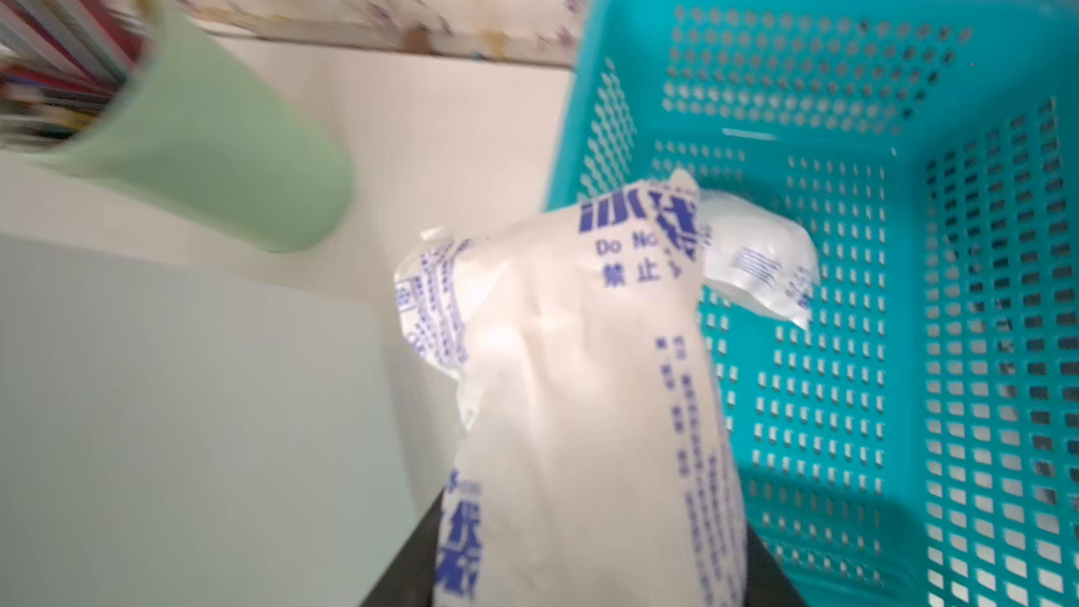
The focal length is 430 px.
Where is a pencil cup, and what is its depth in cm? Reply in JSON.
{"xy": [198, 141], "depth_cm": 23.7}
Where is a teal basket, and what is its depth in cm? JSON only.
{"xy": [949, 437], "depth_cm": 24.0}
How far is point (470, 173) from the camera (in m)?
0.349
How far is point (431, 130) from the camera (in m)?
0.363
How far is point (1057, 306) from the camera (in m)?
0.204
